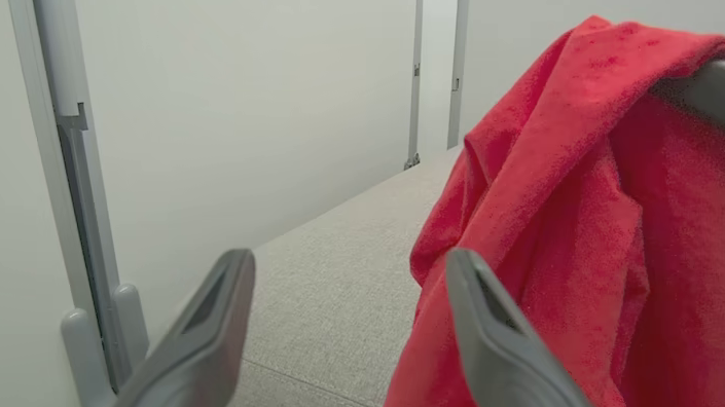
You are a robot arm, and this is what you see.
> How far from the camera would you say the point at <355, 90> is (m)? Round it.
1.21 metres
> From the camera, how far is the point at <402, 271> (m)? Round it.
0.49 metres
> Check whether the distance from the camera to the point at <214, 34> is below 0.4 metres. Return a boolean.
false
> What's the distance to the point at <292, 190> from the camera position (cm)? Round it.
106 centimetres
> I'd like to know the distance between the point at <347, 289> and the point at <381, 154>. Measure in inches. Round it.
37 inches
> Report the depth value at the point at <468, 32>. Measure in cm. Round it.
133 centimetres
